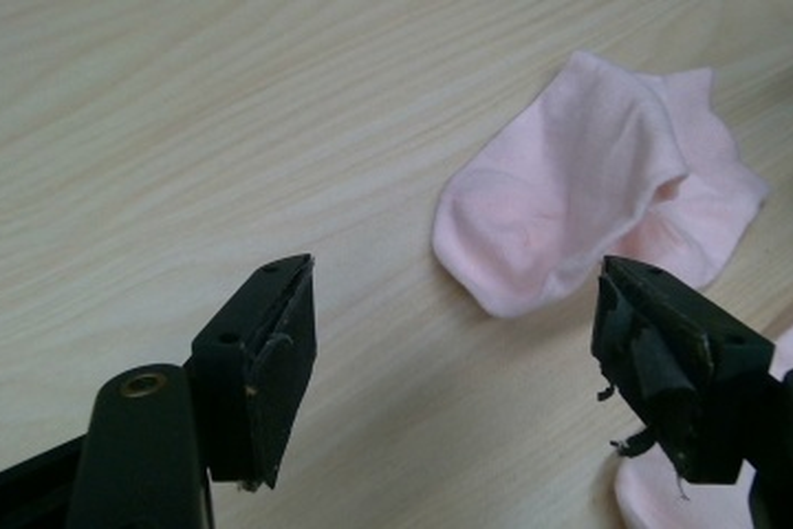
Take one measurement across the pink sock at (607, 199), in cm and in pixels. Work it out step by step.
Physical size ~ 8.9 cm
Endpoints: (523, 115), (693, 285)
Size in pixels = sqrt((693 - 523)**2 + (285 - 115)**2) = 240 px
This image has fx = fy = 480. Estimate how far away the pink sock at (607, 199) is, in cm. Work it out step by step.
Depth = focal length * physical size / size in pixels = 480 * 8.9 / 240 = 17.8 cm
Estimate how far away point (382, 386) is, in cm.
15.0
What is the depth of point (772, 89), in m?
0.208
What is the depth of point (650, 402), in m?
0.080
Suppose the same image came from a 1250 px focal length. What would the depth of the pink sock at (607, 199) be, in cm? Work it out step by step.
Depth = focal length * physical size / size in pixels = 1250 * 8.9 / 240 = 46.4 cm
